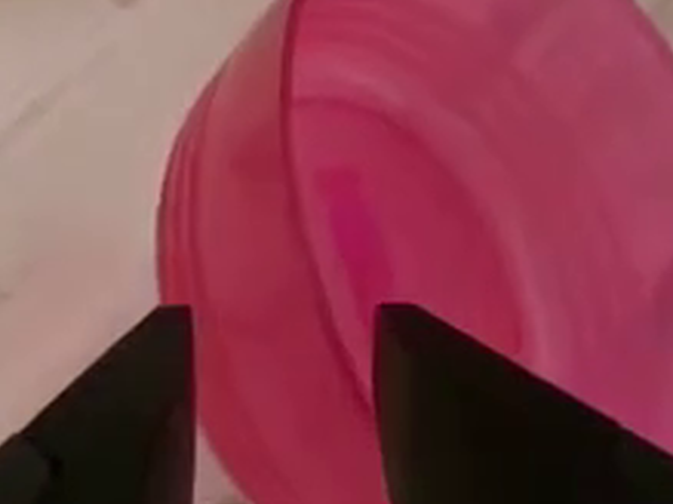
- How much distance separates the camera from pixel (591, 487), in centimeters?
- Maybe 7.0 centimeters.
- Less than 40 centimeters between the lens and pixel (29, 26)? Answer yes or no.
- Yes.
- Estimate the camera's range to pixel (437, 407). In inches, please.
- Roughly 3.4 inches from the viewpoint.
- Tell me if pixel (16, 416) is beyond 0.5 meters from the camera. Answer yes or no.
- No.
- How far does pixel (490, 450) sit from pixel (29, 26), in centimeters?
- roughly 21.8 centimeters
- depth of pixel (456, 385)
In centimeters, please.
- 8.6 centimeters or so.
